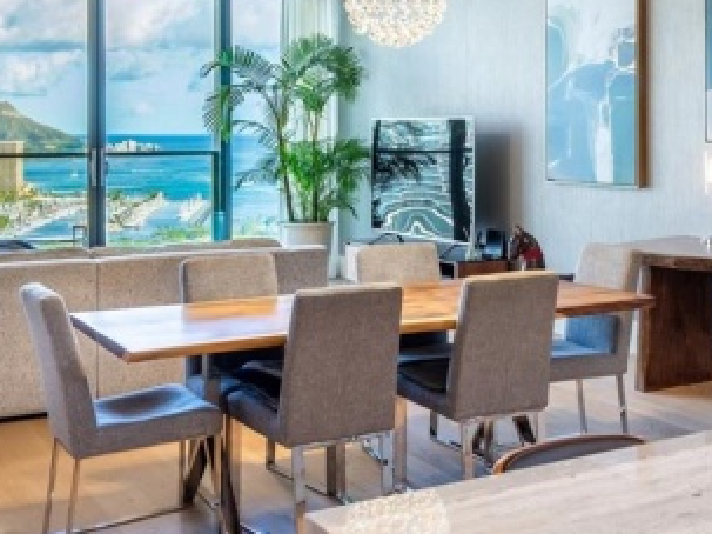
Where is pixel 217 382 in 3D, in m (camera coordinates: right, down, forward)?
(-0.46, 0.39, 4.10)

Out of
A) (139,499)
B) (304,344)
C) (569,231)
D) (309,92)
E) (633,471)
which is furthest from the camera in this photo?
(309,92)

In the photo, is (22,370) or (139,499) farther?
(22,370)

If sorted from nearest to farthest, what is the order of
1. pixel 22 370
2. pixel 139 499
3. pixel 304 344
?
pixel 304 344 → pixel 139 499 → pixel 22 370

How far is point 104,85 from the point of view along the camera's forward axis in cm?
934

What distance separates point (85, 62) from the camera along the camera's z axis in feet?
30.3

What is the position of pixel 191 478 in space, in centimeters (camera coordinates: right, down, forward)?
(-55, 72, 418)

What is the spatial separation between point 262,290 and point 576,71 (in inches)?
118

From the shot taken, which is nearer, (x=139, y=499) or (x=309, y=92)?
(x=139, y=499)

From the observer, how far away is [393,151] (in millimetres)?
8425

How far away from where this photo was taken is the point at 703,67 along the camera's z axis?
19.3ft

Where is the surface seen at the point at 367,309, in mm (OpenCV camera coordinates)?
(44, 123, 3522)

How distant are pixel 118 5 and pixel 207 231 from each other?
6.54 ft

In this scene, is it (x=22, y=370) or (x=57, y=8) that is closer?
(x=22, y=370)

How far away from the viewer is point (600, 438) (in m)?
2.16

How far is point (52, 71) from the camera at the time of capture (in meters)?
9.18

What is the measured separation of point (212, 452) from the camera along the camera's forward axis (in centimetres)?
410

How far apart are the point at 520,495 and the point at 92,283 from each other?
3.92 metres

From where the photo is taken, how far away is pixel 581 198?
698 centimetres

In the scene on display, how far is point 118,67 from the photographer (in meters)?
9.40

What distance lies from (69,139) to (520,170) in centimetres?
379

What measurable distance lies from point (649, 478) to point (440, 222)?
250 inches

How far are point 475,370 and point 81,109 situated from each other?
6.23 m
